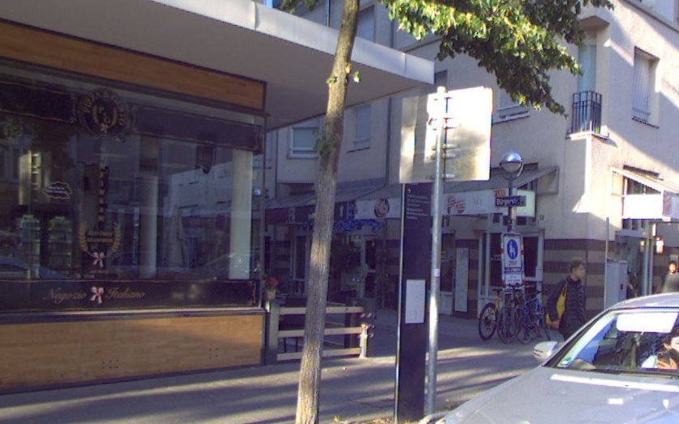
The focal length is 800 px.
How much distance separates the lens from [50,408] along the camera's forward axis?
7.61 metres

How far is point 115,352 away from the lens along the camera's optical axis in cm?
910

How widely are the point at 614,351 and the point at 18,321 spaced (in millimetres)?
5910

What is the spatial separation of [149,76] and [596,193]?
1087cm

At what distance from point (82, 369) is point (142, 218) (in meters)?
5.72

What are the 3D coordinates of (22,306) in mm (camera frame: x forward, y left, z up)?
(8427, 3225, -946)

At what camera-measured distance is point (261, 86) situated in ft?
35.0

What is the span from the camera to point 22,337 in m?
8.41

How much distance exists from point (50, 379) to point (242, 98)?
159 inches

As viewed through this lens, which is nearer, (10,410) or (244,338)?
(10,410)

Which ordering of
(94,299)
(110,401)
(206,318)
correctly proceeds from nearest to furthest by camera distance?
(110,401)
(94,299)
(206,318)

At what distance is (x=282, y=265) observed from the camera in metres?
30.6

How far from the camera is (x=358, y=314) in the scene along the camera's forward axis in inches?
477

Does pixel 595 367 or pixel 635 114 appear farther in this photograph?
pixel 635 114

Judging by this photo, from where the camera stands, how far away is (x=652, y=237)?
1970 centimetres

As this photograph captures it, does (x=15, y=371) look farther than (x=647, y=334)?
Yes

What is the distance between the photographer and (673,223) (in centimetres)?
1995

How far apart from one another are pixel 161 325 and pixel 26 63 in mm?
3114

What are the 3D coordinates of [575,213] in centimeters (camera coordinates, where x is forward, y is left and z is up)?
(1733, -520, -3)

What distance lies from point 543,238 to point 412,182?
452 inches

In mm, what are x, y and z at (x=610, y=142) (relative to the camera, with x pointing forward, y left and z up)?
(17593, -6057, 1488)

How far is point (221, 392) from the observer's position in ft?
28.4

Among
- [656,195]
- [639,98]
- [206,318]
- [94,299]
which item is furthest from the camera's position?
[639,98]
